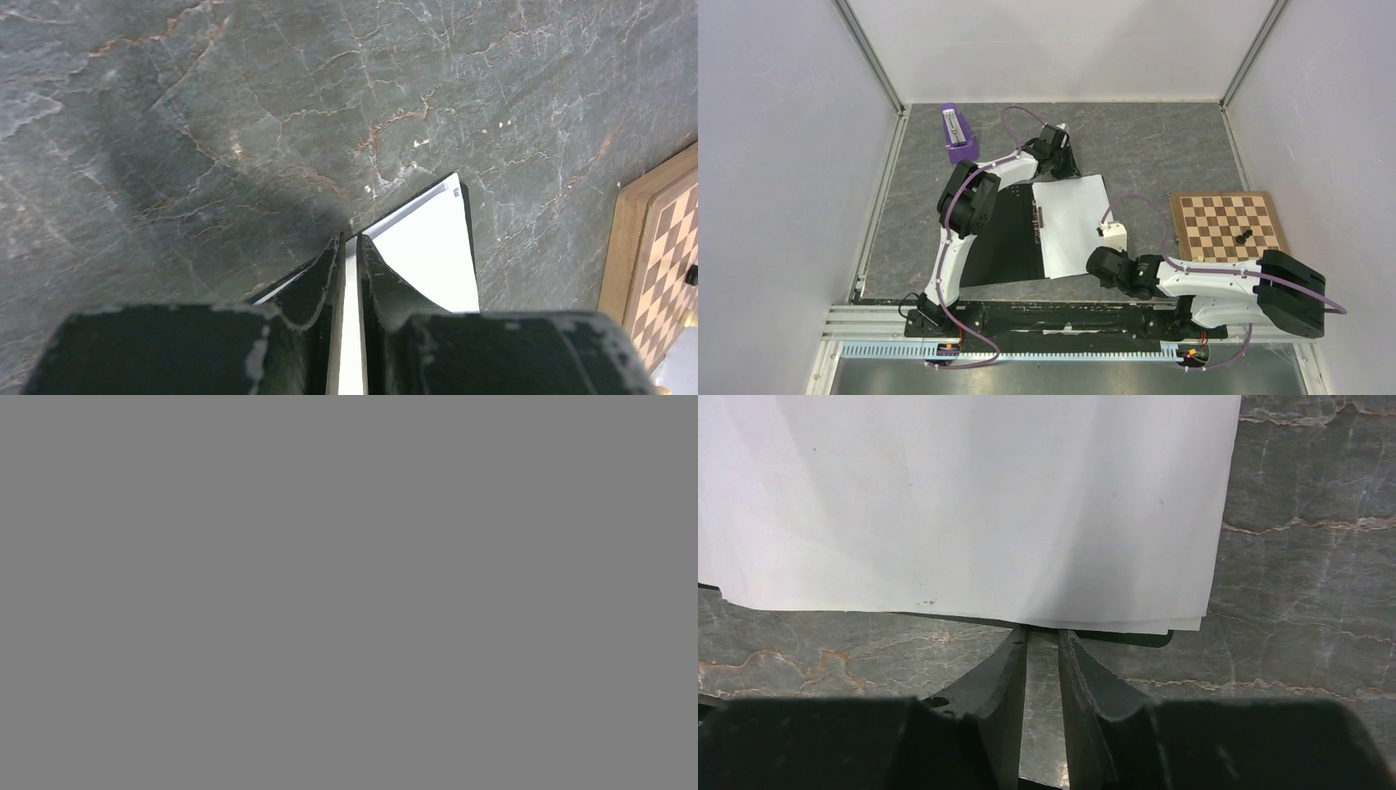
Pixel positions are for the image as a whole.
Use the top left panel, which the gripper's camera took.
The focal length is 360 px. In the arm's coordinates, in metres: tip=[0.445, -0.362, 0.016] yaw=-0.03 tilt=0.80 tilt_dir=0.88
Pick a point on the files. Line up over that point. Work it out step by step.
Files: at (428, 255)
Where the gripper would land: (343, 239)
Offset right in the picture: about 0.052 m
Offset up in the picture: about -0.020 m
Picture right, in the arm's axes = (cos(yaw), sin(yaw)) = (cos(-0.03), sin(-0.03)) = (1.000, -0.030)
Picture up, in the arm's axes = (-sin(yaw), cos(yaw)) = (0.030, 1.000)
Move = offset right * picture right + offset up * picture up = 0.052 * (1.000, -0.030) + (-0.020) * (0.030, 1.000) = (0.051, -0.022) m
New position = tip + move = (0.445, -0.362) + (0.051, -0.022) = (0.496, -0.384) m
Length of the move = sqrt(0.051^2 + (-0.022)^2) = 0.056 m
Lined up before moving (within 0.02 m)? 0.056 >= 0.02, so no
